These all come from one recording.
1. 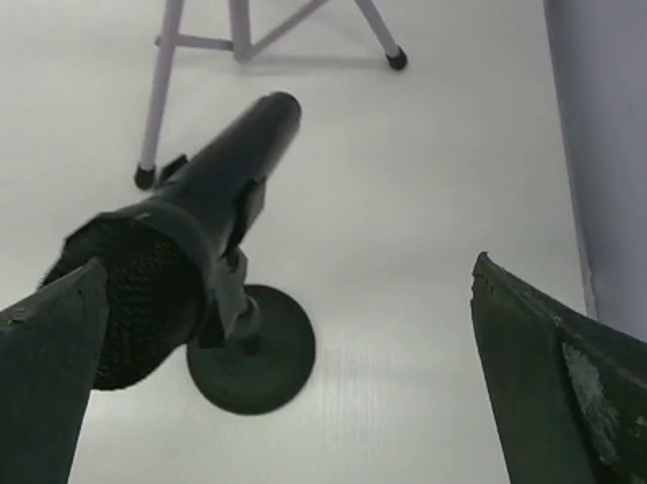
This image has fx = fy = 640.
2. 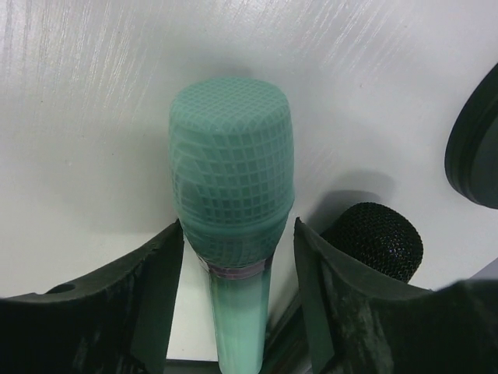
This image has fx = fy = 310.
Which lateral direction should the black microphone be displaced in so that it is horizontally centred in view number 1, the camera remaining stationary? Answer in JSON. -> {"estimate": "right"}
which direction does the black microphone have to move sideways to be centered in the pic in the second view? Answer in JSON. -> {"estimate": "left"}
